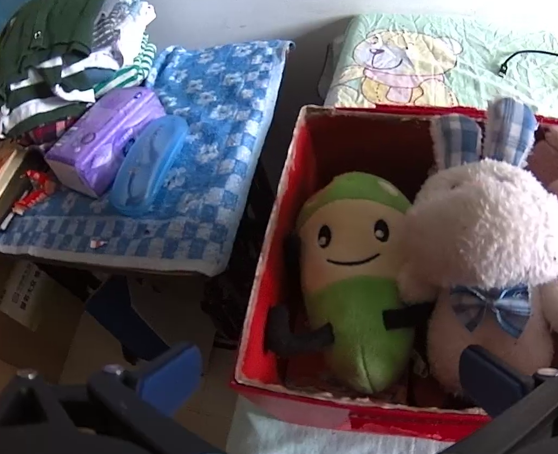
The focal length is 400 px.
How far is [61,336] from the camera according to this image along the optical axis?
47.17 inches

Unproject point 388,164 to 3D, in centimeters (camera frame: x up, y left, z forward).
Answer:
(4.6, -8.0, 28.7)

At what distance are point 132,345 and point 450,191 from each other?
39.19 inches

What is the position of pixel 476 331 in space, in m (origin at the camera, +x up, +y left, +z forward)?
(-0.050, -0.093, 0.172)

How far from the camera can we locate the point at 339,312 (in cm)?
20.6

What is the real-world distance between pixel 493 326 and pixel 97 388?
0.166 metres

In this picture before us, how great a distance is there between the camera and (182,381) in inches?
4.72

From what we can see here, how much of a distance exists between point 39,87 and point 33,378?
0.561 meters

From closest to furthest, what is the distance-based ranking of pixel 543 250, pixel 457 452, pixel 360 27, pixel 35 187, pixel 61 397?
pixel 457 452, pixel 61 397, pixel 543 250, pixel 35 187, pixel 360 27

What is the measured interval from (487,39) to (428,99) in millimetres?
193

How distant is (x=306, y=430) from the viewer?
26.6 cm

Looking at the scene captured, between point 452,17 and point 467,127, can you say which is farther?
point 452,17

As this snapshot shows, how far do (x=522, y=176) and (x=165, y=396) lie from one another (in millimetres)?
177

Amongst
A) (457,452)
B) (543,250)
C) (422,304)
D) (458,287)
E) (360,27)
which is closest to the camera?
(457,452)

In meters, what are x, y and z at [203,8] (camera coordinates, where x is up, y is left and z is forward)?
(0.399, 0.149, 0.658)

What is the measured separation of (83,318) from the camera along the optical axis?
1.288 metres

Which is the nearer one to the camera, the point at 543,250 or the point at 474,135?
the point at 543,250

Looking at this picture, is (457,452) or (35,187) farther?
(35,187)

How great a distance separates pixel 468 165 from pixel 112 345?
1.276 m

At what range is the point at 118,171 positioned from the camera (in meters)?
0.446

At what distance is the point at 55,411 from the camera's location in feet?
0.234

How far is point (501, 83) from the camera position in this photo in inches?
17.07

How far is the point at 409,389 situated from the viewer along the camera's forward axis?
0.746 feet
